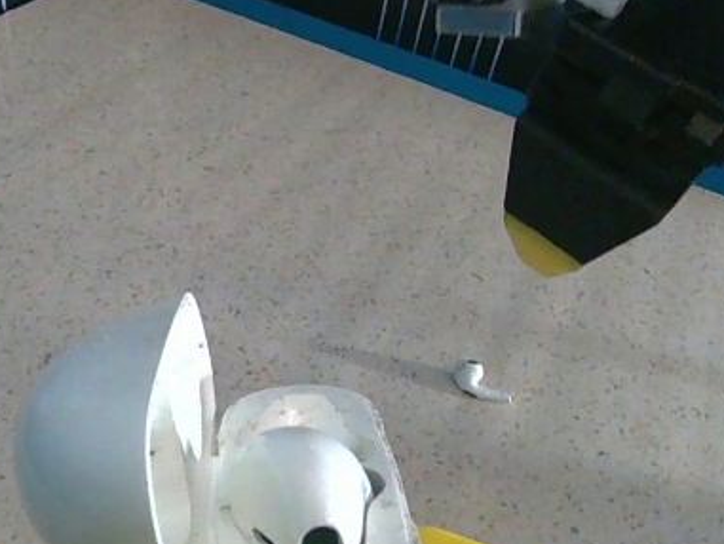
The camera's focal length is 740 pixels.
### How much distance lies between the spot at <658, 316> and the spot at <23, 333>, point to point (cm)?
37.0 centimetres

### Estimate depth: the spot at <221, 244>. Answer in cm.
44.8 centimetres

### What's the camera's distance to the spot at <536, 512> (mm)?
350 millimetres

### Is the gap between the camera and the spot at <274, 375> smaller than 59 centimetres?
yes

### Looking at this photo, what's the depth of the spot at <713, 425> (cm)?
40.9 centimetres

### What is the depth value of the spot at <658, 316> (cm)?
46.7 centimetres

